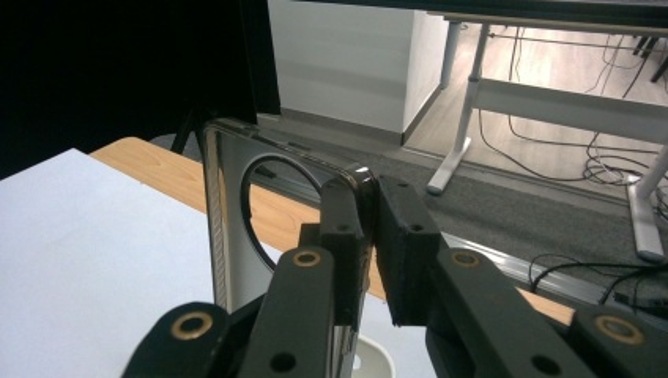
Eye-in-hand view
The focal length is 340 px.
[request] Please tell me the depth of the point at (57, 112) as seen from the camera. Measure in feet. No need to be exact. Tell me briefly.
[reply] 3 ft.
